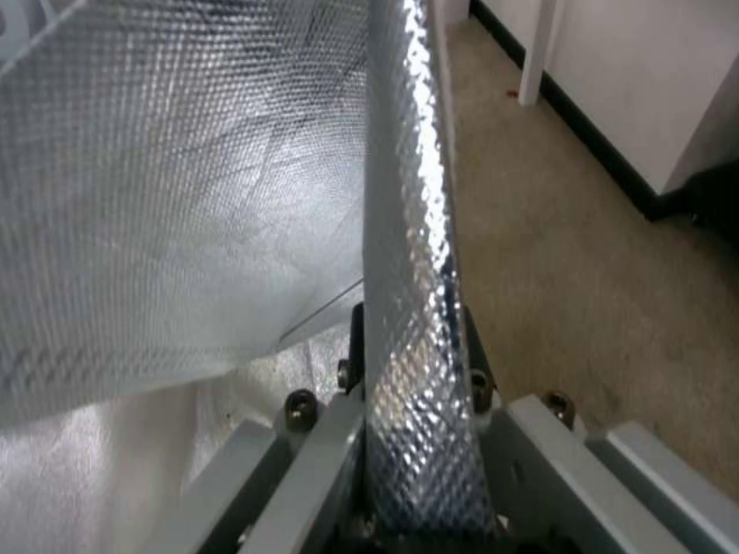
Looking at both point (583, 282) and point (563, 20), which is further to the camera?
point (563, 20)

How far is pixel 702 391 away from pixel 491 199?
0.52m

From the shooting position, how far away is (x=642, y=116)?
34.32 inches

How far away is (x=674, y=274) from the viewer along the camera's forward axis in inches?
32.43

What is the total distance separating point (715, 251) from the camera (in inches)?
33.35

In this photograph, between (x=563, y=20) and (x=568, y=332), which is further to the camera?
(x=563, y=20)

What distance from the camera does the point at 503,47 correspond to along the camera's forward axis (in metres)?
1.31

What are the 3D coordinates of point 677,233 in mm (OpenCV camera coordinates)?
(730, -77, 878)

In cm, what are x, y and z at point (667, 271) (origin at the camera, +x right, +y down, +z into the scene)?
(66.4, -0.9, 82.7)

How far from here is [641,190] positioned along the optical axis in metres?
0.90

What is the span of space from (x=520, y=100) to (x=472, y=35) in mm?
339

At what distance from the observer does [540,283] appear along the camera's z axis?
0.83m

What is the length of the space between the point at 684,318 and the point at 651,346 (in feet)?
0.33

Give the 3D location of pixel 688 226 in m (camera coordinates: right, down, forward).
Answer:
(0.763, -0.091, 0.886)

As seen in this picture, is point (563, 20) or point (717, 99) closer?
point (717, 99)

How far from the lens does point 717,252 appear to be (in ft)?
2.77

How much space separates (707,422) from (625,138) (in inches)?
20.65

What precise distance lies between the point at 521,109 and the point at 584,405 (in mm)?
722

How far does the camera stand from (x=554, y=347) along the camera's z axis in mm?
749

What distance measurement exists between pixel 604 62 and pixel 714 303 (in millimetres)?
494

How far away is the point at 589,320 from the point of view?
0.78 metres
